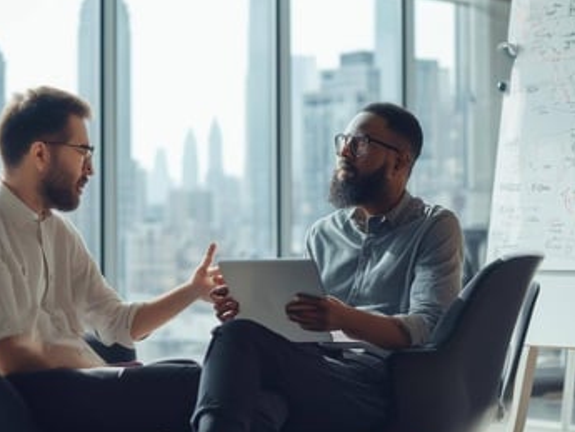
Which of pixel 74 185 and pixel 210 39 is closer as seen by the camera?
pixel 74 185

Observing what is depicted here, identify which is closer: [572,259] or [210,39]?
[572,259]

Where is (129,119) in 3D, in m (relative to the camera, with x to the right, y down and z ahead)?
(-0.65, -0.40, 4.94)

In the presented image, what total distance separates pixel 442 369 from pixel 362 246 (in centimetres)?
58

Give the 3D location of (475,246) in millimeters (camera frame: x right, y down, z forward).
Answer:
(1001, 159, 6481)

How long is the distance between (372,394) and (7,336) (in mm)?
770

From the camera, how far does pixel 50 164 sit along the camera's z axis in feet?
8.49

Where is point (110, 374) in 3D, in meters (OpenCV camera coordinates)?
(-0.36, 0.32, 2.44)

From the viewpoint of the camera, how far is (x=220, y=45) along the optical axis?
17.4 feet

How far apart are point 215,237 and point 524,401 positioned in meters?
1.79

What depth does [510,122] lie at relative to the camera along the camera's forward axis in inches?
179

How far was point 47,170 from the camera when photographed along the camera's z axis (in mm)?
2585

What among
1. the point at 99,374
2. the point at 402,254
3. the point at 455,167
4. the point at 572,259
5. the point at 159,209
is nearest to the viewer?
the point at 99,374

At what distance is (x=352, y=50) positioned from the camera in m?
6.01

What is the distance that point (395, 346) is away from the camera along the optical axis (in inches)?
104

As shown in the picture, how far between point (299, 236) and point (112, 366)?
9.96ft

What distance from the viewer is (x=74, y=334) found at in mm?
2625

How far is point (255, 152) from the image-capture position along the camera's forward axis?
5472 mm

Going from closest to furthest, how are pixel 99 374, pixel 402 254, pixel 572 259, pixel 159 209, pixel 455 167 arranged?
pixel 99 374 → pixel 402 254 → pixel 572 259 → pixel 159 209 → pixel 455 167

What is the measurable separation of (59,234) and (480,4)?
4.19 metres

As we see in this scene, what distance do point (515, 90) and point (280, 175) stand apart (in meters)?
1.30

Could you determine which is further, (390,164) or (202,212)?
(202,212)

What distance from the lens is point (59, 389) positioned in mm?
2382
